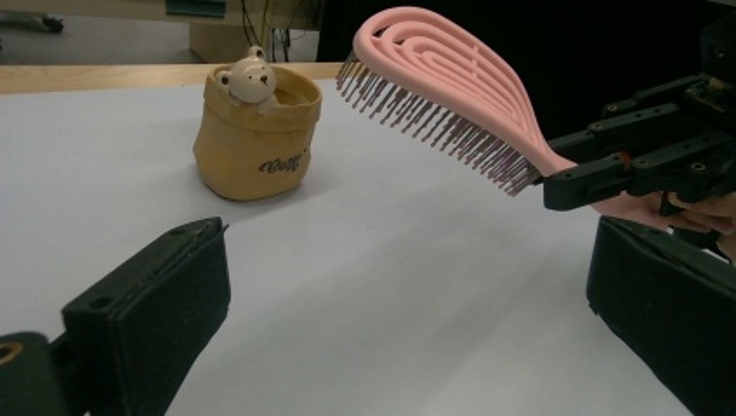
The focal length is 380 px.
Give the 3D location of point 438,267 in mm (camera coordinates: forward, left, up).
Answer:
(284, -52, -45)

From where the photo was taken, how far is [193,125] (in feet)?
1.08

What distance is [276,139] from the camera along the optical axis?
9.86 inches

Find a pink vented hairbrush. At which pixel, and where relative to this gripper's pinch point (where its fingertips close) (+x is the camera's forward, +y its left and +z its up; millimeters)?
[452,96], offset (45, -26, 55)

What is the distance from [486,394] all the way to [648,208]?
0.468 feet

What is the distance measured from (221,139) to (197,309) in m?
0.19

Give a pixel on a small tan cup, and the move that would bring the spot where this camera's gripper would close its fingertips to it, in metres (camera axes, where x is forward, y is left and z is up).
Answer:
(254, 132), offset (0.126, 0.082, 0.056)

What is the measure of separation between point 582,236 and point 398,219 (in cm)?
20.9

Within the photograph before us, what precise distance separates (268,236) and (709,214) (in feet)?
0.87

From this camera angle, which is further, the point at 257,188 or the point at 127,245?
the point at 257,188

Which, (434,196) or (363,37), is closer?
(363,37)

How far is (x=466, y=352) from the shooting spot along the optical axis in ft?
0.76

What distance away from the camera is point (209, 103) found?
0.796ft

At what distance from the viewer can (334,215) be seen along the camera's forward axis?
11.60 inches

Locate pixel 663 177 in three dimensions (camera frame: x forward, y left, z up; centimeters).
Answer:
(18.9, -15.0, 1.6)

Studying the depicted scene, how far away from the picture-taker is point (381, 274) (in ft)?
0.85

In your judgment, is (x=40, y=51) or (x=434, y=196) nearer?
(x=434, y=196)

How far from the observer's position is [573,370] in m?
0.24

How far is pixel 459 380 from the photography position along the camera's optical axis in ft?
0.70
